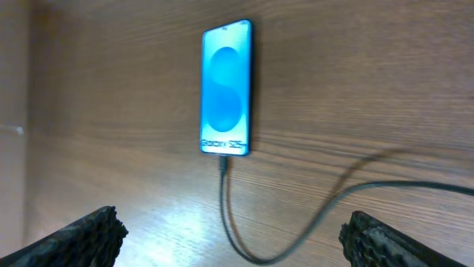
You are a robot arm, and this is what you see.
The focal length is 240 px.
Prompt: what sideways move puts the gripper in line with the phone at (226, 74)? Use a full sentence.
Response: With respect to the gripper tips, the lateral displacement of the phone at (226, 74) is 1.2 centimetres left.

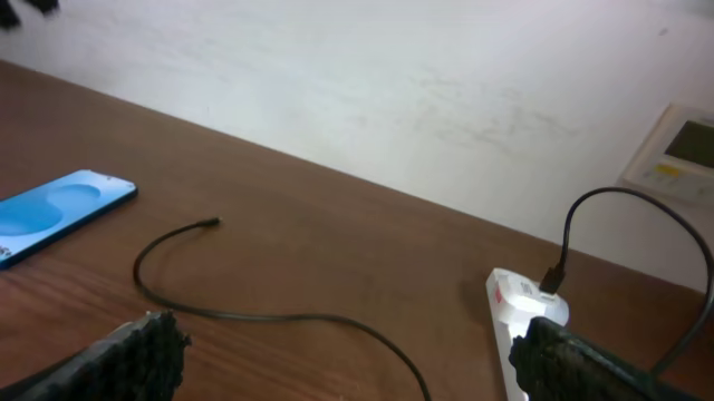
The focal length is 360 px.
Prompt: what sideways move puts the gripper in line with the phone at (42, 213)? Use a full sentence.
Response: With respect to the gripper tips, the lateral displacement of the phone at (42, 213) is 29.9 centimetres left.

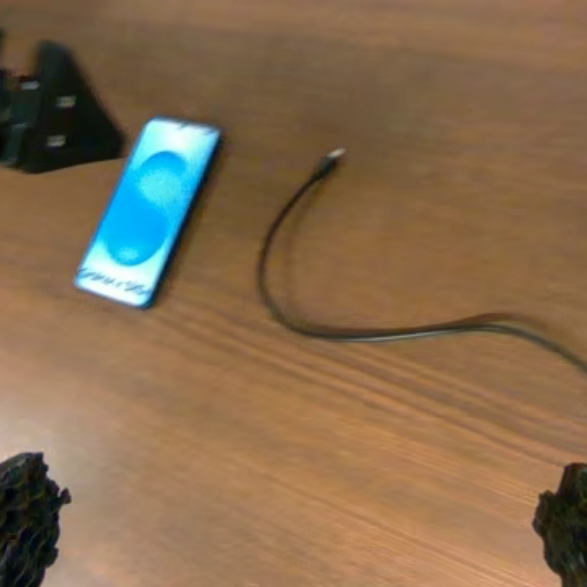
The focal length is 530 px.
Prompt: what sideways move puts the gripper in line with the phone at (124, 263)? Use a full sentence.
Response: With respect to the gripper tips, the lateral displacement of the phone at (124, 263) is 14.6 centimetres left.

